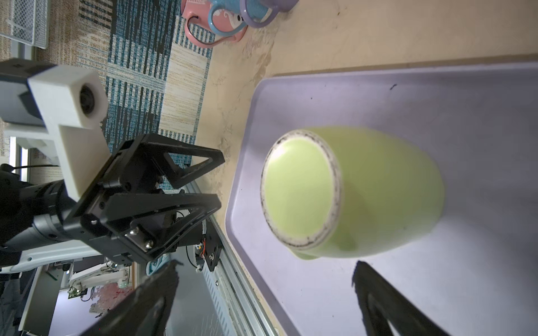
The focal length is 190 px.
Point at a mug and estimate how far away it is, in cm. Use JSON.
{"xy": [363, 192], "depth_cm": 8.3}
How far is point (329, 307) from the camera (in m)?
0.187
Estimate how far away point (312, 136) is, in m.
0.092
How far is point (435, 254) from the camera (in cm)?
12.8
